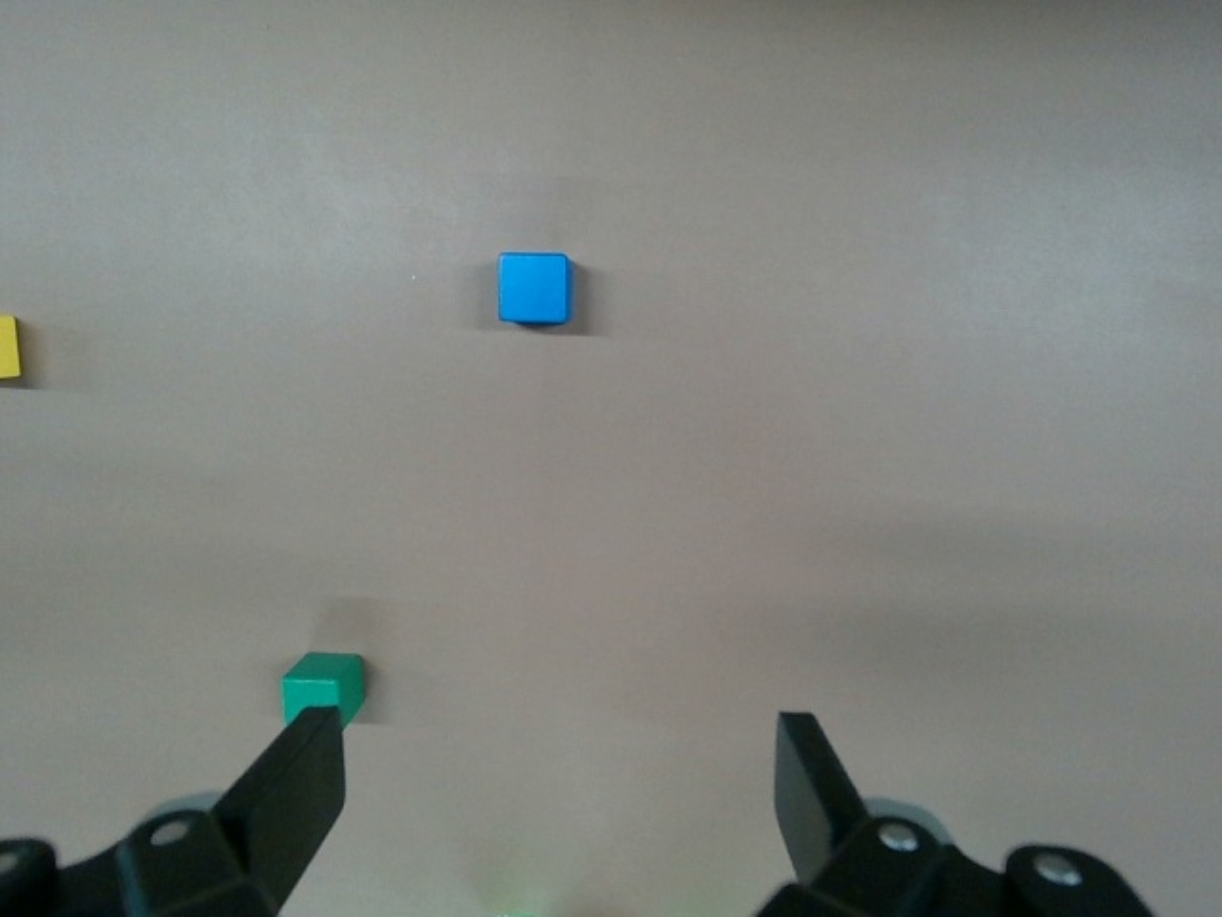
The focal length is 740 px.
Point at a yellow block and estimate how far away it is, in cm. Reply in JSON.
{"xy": [10, 350], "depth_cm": 60.2}
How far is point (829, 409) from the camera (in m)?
0.595
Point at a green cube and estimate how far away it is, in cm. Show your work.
Pixel: (321, 686)
Opposite edges: (281, 687), (365, 689)
Size in pixels = sqrt((365 - 281)^2 + (689 - 687)^2) = 84 px
Real size: about 6.9 cm
Depth = focal length * real size / size in pixels = 740 * 6.9 / 84 = 60.8 cm
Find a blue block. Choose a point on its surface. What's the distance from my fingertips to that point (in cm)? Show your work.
Where the fingertips would meet: at (567, 730), depth: about 16.4 cm
Blue block: at (535, 285), depth: about 53.4 cm
Ahead = object depth - fingertip depth = 53.4 - 16.4 = 37.0 cm
Right of the fingertips: about -4.7 cm
Down from the fingertips: about -18.7 cm
Straight-line distance = sqrt(ahead^2 + right^2 + down^2) = sqrt(37.0^2 + (-4.7)^2 + (-18.7)^2) = 41.7 cm
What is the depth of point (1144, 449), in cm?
59.0
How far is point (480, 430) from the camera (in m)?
0.610
